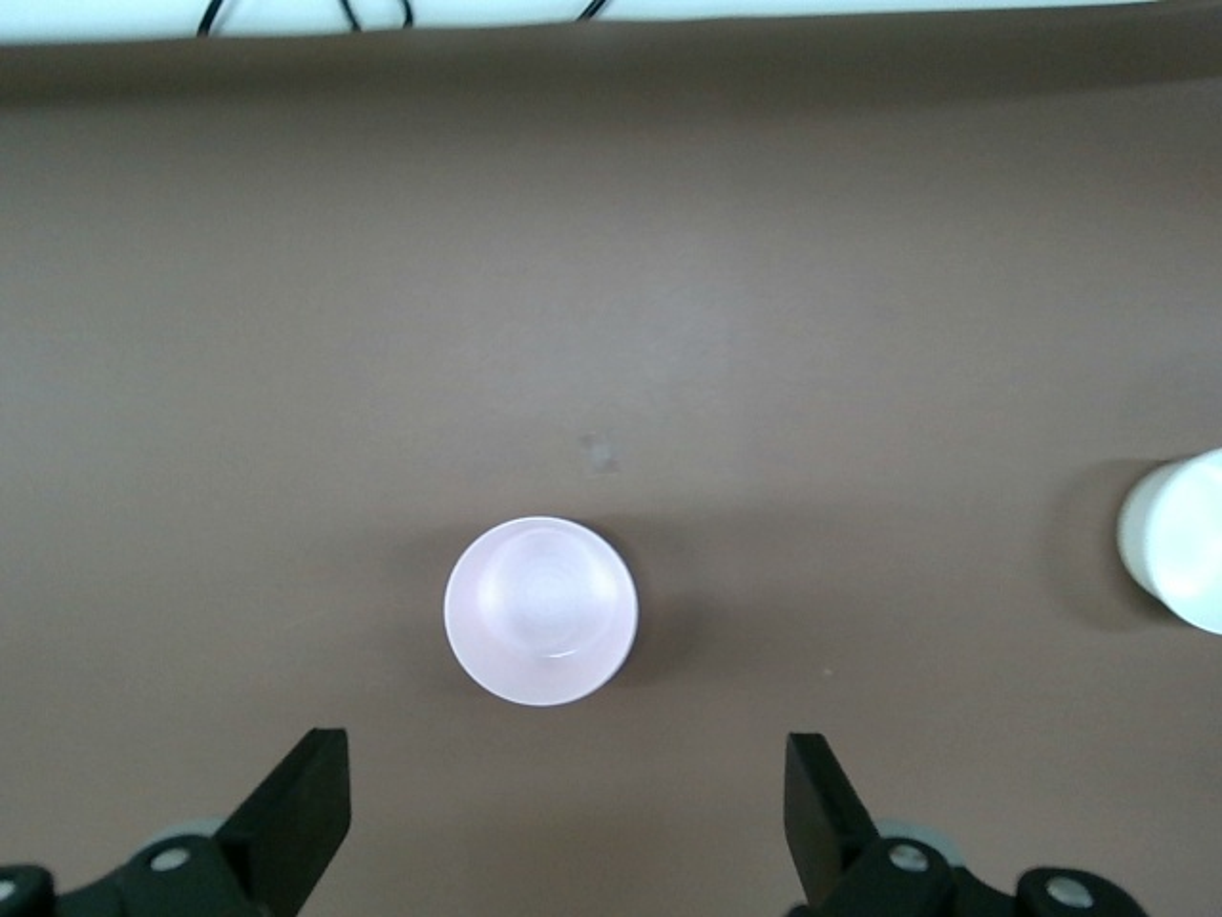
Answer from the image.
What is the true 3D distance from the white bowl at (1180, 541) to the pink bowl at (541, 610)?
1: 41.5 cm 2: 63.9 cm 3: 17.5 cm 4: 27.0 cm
1
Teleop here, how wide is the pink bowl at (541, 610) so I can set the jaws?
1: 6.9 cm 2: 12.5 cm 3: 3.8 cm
2
